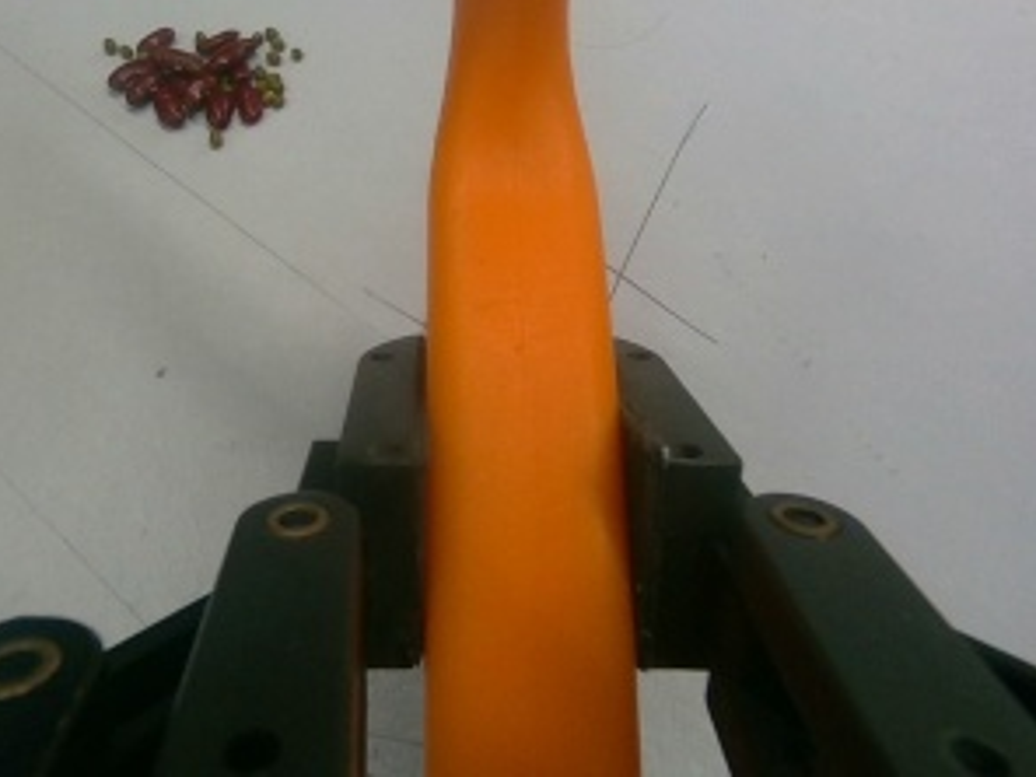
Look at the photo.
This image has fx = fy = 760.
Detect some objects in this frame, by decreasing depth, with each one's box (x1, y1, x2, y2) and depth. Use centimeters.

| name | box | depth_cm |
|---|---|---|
| red bean | [238, 84, 262, 126] | 24.9 |
| red bean | [147, 49, 206, 74] | 24.9 |
| red bean | [206, 88, 234, 130] | 24.8 |
| red bean | [154, 88, 189, 130] | 24.6 |

